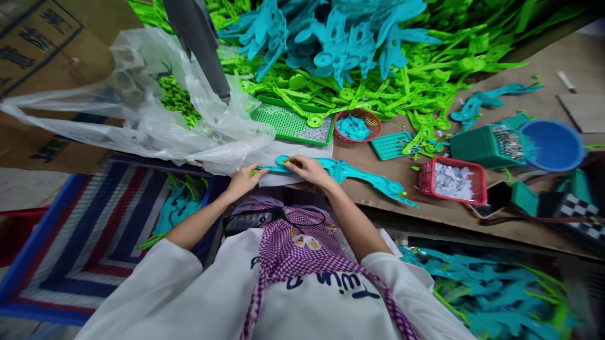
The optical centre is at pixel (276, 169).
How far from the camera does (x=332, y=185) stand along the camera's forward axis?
13.38 inches

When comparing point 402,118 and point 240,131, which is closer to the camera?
point 240,131

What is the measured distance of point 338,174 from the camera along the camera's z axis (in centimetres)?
41.6

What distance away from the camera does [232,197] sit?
0.34m

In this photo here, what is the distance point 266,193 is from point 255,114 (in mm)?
334

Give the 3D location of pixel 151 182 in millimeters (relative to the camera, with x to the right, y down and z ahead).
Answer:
(-913, 128, 1096)

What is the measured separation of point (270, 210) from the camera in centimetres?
49.5

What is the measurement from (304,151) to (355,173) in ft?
0.54

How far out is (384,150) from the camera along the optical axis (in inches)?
17.73

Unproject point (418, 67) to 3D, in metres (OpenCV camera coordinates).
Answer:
(0.439, -0.420, 0.468)

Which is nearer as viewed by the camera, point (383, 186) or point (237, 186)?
point (237, 186)

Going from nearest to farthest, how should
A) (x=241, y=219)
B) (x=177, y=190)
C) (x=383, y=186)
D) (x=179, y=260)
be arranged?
(x=179, y=260)
(x=383, y=186)
(x=241, y=219)
(x=177, y=190)

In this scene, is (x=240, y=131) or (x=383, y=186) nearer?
(x=240, y=131)

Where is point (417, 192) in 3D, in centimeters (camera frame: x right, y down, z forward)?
(40.3, 8.9, 43.3)

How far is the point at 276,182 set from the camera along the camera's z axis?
41.2cm

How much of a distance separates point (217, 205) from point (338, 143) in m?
0.40

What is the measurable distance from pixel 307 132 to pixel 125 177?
1.10 meters

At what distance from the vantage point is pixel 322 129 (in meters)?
0.45

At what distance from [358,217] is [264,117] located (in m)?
0.42

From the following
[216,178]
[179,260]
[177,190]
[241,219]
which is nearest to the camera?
[179,260]

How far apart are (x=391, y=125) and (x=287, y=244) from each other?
1.792 feet

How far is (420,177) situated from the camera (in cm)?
44.1

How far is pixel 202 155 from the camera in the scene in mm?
286
